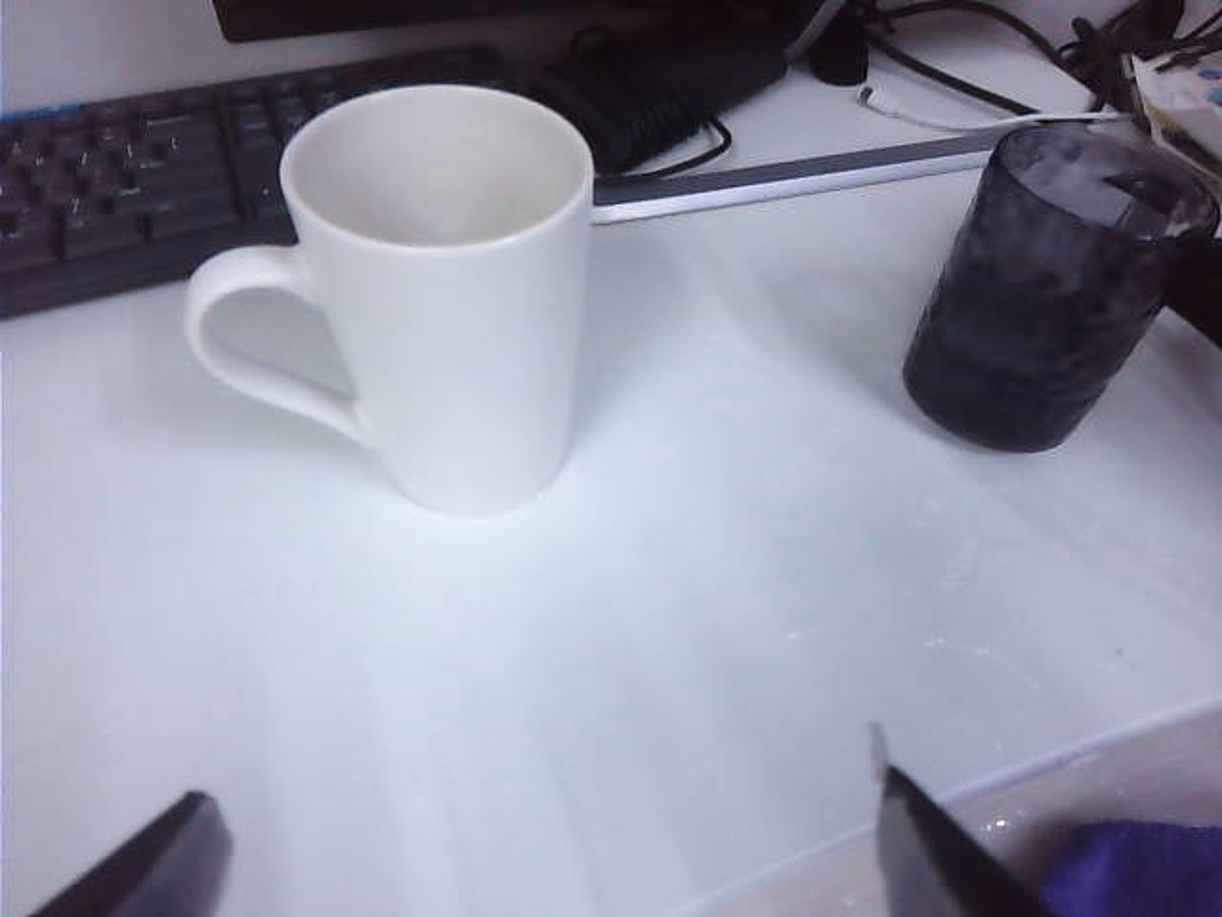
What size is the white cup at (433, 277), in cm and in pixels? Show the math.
Physical size ~ 12.7 cm
Opposite edges: (339, 431), (540, 106)
Size in pixels = sqrt((540 - 339)**2 + (431 - 106)**2) = 382 px
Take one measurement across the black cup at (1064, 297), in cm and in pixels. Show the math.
Physical size ~ 7.1 cm
Opposite edges: (962, 225), (1132, 345)
Size in pixels = sqrt((1132 - 962)**2 + (345 - 225)**2) = 208 px
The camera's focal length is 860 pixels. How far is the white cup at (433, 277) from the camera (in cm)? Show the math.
Distance = focal length * physical size / size in pixels = 860 * 12.7 / 382 = 28.6 cm
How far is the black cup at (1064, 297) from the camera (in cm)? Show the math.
Distance = focal length * physical size / size in pixels = 860 * 7.1 / 208 = 29.4 cm
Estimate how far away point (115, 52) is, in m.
0.435
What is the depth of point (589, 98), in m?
0.446
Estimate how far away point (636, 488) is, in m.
0.331
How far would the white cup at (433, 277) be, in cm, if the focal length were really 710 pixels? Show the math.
Distance = focal length * physical size / size in pixels = 710 * 12.7 / 382 = 23.6 cm
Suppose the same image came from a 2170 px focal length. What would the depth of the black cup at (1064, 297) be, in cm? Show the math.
Distance = focal length * physical size / size in pixels = 2170 * 7.1 / 208 = 74.1 cm
